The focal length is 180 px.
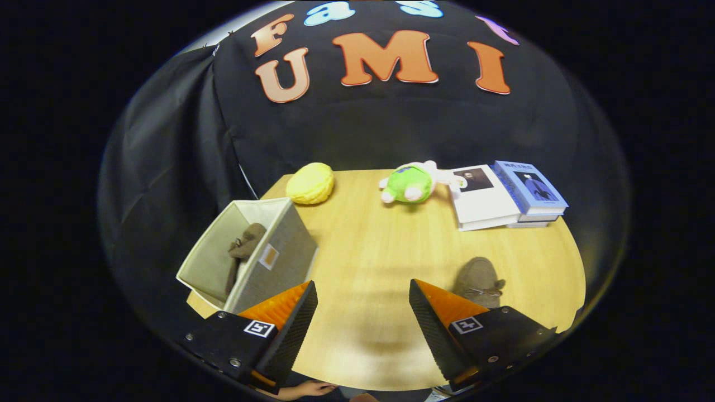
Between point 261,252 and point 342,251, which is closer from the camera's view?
point 261,252

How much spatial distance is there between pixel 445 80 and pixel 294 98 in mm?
592

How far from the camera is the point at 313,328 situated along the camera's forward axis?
0.27 metres

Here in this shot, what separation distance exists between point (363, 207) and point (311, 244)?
195 millimetres

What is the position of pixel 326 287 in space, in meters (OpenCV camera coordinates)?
(-0.074, 0.187, 0.338)

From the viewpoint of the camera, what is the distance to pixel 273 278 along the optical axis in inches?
9.88

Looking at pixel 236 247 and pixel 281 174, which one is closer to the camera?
pixel 236 247

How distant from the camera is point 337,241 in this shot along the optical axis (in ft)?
1.43

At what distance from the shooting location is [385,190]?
1.567 ft

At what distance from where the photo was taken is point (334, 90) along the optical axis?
0.55 meters

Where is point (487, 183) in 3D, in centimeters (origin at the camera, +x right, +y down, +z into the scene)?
(35.3, -8.1, 42.8)

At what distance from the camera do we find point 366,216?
1.597 feet

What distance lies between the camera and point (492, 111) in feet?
1.45

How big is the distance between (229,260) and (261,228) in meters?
0.13

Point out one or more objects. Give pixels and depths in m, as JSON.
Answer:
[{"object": "tabletop", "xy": [368, 257], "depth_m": 0.383}, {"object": "open storage box", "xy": [279, 262], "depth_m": 0.272}]

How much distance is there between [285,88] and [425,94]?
56.9 centimetres

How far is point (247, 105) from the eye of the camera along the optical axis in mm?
629

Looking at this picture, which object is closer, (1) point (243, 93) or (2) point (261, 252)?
(2) point (261, 252)
